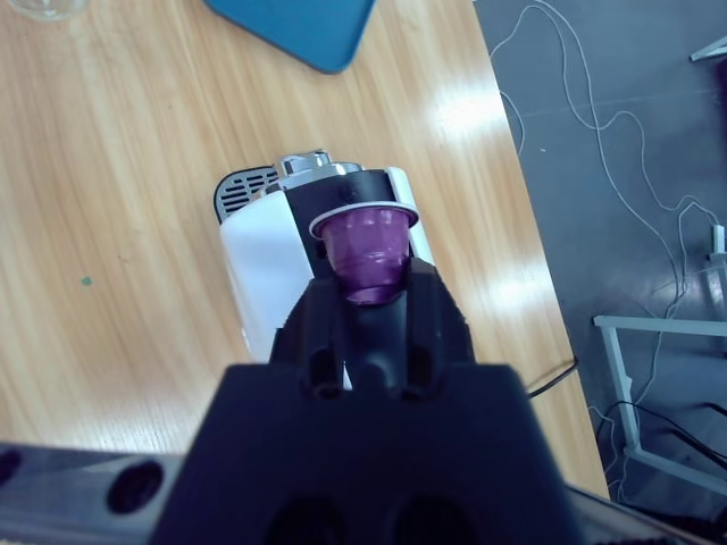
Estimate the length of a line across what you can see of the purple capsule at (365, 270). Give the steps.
Physical span ≈ 3.2 cm
Endpoints: (365, 207), (365, 305)
Apparent span = 305 - 207 = 98 px
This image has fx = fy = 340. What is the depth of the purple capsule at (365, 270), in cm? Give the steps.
Depth = focal length · physical span / apparent span = 340 · 3.2 / 98 = 11.1 cm
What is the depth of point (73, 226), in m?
0.28
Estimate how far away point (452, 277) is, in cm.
42.8
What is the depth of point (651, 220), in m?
1.88
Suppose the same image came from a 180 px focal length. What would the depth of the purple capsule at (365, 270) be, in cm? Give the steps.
Depth = focal length · physical span / apparent span = 180 · 3.2 / 98 = 5.9 cm
